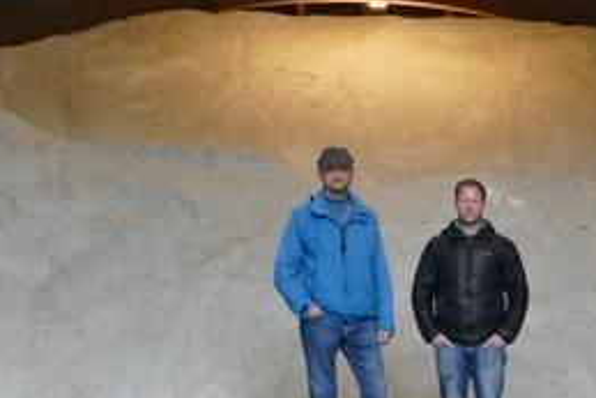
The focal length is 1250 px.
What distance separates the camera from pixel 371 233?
555 centimetres

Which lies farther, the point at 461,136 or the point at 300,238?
the point at 461,136

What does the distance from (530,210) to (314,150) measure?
7.22ft

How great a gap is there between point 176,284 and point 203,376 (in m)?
1.20

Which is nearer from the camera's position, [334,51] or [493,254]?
[493,254]

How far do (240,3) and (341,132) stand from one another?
530 centimetres

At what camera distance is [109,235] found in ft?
28.1

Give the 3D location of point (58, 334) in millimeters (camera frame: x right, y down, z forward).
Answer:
(-1396, 796, 7369)

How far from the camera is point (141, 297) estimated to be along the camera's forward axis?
306 inches

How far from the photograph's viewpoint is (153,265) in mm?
8170

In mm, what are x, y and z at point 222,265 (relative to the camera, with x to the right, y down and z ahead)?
(-485, 430, 8067)

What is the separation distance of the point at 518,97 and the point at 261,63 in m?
2.48

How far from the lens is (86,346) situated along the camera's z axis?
7.24m

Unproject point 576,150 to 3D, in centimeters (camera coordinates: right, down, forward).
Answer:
(231, -40, 1036)

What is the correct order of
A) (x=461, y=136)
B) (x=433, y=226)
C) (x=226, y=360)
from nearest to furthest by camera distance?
(x=226, y=360) < (x=433, y=226) < (x=461, y=136)

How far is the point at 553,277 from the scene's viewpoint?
7.94 meters

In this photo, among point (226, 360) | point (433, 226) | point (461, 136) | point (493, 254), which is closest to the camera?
point (493, 254)

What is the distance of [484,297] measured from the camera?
542 cm

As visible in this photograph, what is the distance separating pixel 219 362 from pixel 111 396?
628mm

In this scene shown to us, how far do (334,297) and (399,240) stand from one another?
10.4 feet

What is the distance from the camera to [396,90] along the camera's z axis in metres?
11.6

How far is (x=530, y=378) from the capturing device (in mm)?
6752

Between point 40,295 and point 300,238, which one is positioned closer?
point 300,238
